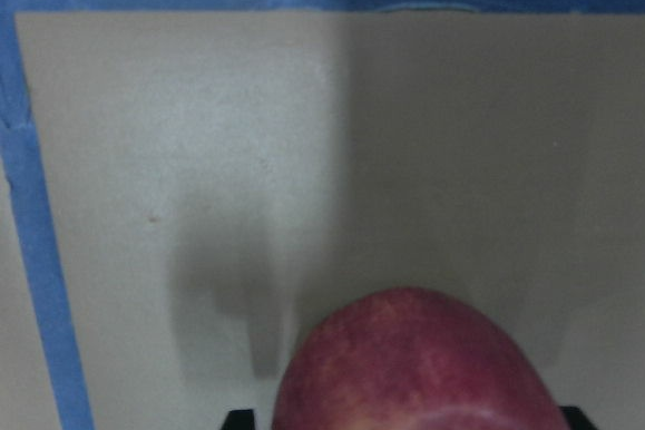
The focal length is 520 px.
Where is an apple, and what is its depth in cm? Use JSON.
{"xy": [412, 401], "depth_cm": 12.0}
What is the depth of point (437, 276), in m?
0.161
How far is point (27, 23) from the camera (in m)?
0.127
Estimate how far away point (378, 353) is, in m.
0.131
